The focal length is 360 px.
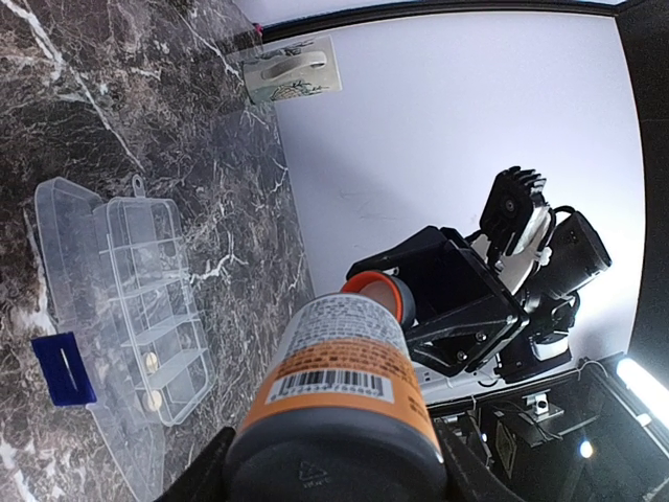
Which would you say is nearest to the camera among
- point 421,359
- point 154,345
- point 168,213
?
point 154,345

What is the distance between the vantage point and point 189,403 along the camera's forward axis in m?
0.198

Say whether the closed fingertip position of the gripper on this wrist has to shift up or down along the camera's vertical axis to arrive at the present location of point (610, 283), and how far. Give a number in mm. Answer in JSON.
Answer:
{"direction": "down", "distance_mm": 35}

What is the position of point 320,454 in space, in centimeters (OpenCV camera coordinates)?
(-0.1, 3.9, 6.3)

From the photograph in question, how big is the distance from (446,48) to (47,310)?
0.841 meters

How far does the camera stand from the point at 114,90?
0.183 meters

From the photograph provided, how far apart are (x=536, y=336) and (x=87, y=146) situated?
402mm

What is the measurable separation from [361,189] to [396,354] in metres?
0.713

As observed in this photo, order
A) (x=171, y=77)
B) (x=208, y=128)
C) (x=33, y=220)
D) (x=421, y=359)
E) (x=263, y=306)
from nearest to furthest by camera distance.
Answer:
1. (x=33, y=220)
2. (x=421, y=359)
3. (x=171, y=77)
4. (x=208, y=128)
5. (x=263, y=306)

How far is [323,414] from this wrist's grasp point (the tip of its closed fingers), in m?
0.036

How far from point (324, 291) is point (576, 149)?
0.722m

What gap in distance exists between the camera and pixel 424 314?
266 millimetres

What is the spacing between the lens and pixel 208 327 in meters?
0.274

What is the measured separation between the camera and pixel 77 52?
146 mm

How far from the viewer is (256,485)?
0.064m

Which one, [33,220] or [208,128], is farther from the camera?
[208,128]

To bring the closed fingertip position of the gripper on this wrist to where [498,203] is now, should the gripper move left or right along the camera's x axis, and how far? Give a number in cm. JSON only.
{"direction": "right", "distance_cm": 10.7}

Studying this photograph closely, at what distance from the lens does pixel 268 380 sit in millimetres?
87

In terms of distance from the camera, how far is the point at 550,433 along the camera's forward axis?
2.345ft

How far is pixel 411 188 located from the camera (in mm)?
779

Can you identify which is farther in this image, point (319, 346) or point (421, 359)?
point (421, 359)

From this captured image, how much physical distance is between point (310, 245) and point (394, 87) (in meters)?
0.406

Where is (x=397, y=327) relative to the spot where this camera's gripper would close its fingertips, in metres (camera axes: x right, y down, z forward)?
(0.024, -0.026, 0.035)

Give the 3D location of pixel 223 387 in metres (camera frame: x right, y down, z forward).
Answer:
(-0.084, 0.112, 0.275)

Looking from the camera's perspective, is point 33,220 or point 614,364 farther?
point 614,364

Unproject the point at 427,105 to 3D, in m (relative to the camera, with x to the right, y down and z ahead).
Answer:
(0.224, -0.324, 0.728)

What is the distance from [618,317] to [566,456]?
345.6 centimetres
